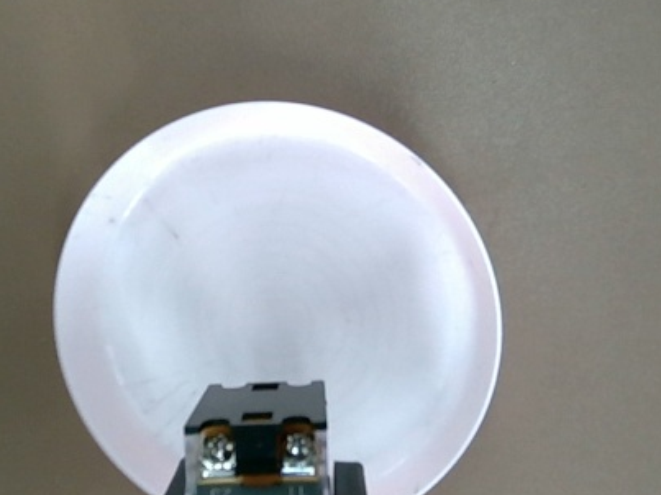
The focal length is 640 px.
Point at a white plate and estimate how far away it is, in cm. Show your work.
Location: (264, 241)
Edges: (56, 284), (500, 327)
Apparent size = √((500 − 56)² + (327 − 284)²) = 446 px
True size ≈ 18.5 cm
Depth = focal length × true size / apparent size = 640 × 18.5 / 446 = 26.5 cm
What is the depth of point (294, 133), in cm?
25.0
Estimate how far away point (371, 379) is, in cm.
27.1
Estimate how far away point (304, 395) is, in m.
0.14
